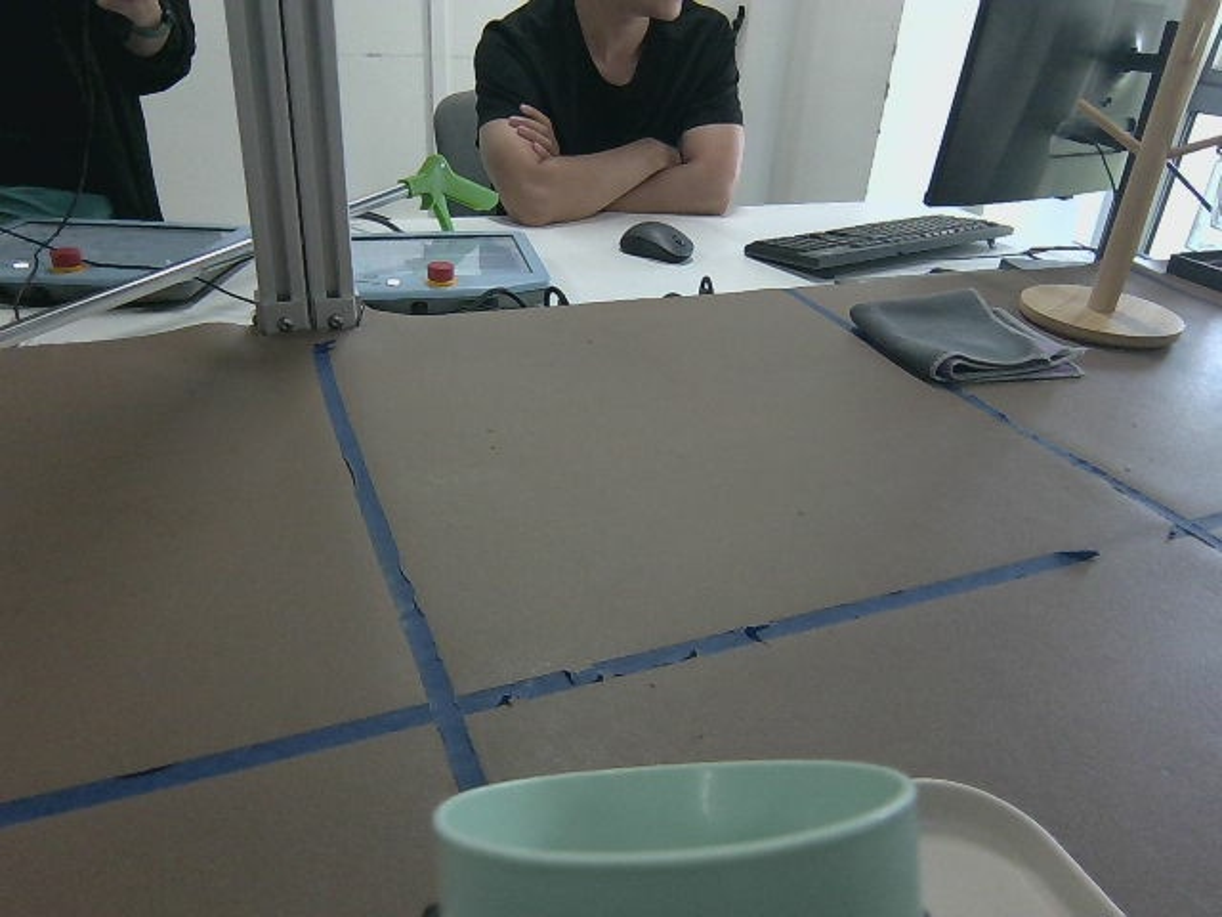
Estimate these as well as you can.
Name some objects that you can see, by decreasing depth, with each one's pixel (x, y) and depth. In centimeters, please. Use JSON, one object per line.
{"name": "black computer mouse", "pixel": [659, 241], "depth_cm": 120.1}
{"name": "black keyboard", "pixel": [825, 251], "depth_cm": 118.8}
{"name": "black monitor", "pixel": [1014, 132], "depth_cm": 98.3}
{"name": "wooden stand", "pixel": [1098, 314], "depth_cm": 73.5}
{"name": "gray cloth", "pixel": [955, 335], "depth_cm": 65.9}
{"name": "white plate", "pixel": [982, 854], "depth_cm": 27.5}

